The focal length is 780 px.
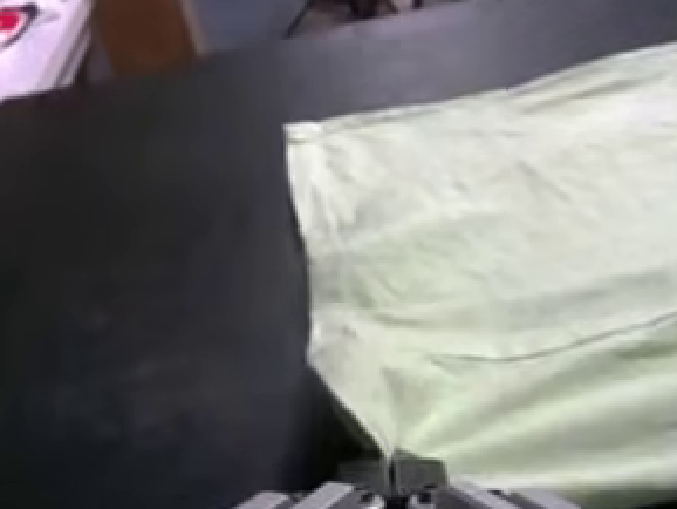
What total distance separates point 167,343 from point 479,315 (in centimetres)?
13.5

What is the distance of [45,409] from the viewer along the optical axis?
0.310 m

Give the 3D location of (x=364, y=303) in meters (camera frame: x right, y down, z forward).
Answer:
(0.011, 0.020, 0.316)

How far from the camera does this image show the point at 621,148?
0.397 meters

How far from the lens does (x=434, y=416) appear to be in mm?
263

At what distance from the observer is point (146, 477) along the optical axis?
0.268 meters

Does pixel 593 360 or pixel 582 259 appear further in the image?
pixel 582 259

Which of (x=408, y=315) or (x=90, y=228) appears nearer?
(x=408, y=315)

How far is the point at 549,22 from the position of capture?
1.995 feet

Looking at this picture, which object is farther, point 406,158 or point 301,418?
point 406,158

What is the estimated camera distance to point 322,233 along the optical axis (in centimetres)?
37.6

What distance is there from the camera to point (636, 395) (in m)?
0.260

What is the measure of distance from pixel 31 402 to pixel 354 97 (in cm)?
31.6

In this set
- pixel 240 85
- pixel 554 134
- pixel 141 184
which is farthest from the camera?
pixel 240 85

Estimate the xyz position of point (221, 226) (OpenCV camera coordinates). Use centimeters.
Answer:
(-6.3, -1.5, 41.9)

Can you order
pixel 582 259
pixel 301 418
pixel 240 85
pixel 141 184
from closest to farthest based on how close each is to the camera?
pixel 301 418 → pixel 582 259 → pixel 141 184 → pixel 240 85

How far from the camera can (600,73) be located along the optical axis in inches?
18.89

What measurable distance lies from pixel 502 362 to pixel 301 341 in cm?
8.7

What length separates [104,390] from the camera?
0.314 metres

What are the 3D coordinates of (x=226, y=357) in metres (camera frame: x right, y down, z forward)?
(-0.046, 0.043, 0.319)

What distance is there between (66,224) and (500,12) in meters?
0.393

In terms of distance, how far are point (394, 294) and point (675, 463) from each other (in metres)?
0.125

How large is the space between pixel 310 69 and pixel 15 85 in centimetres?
32.4
